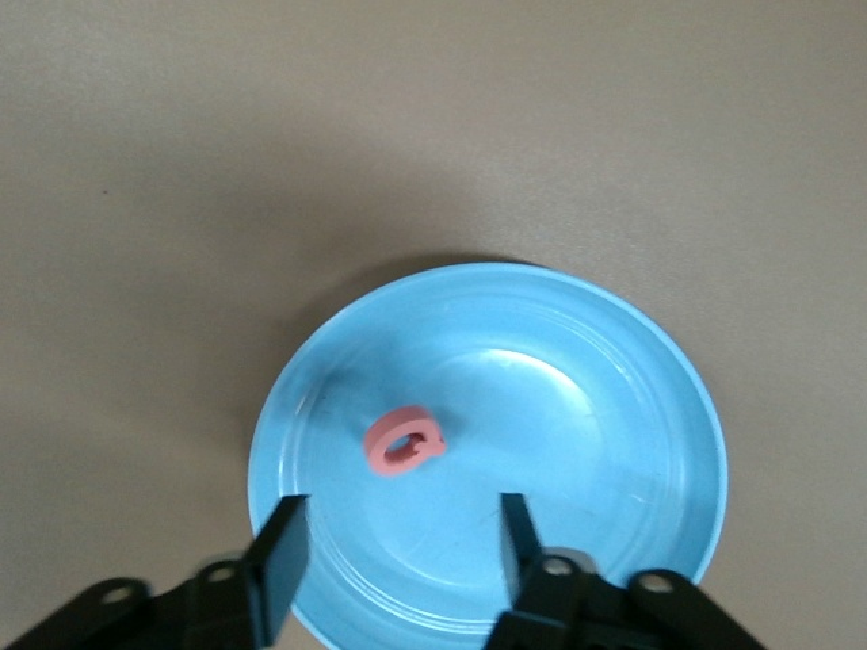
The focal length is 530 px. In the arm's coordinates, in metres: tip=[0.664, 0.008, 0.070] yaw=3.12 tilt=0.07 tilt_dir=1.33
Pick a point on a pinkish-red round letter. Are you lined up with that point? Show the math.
Pinkish-red round letter: pixel (403, 442)
Spot straight below the gripper: (412, 439)
Gap right in the image ≈ -0.004 m
Gap up in the image ≈ -0.002 m
Image right, in the arm's axes = (cos(yaw), sin(yaw)) = (cos(3.12), sin(3.12)) = (-1.000, 0.022)
Image up, in the arm's axes = (-sin(yaw), cos(yaw)) = (-0.022, -1.000)
Move = gap right · image right + gap up · image up = -0.004 · (-1.000, 0.022) + (-0.002) · (-0.022, -1.000) = (0.004, 0.002) m
New position = tip + move = (0.664, 0.008) + (0.004, 0.002) = (0.668, 0.010) m
Distance to move = √(0.004² + 0.002²) = 0.004 m
Lined up (within 0.02 m)? 0.004 < 0.02, so yes
